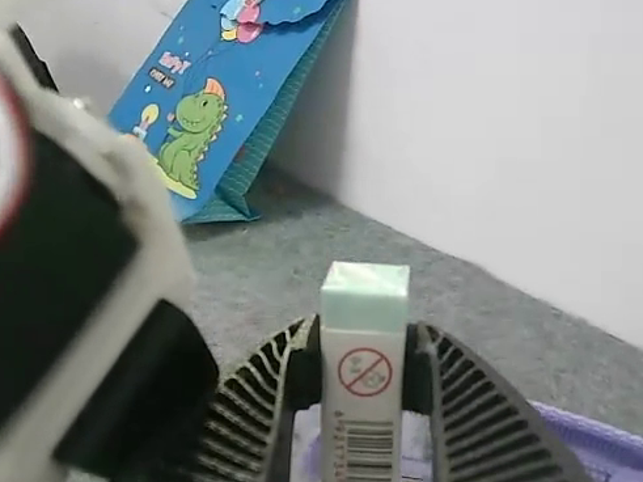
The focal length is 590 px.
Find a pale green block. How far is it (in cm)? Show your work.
Location: (363, 294)
Edge pixels: (321, 295), (407, 300)
Apparent size = √((407 - 321)² + (300 - 295)²) = 86 px
Physical size ≈ 1.7 cm
Distance = focal length × physical size / apparent size = 590 × 1.7 / 86 = 11.7 cm
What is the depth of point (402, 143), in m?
0.57
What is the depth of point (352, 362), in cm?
12.4
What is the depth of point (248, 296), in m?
0.46
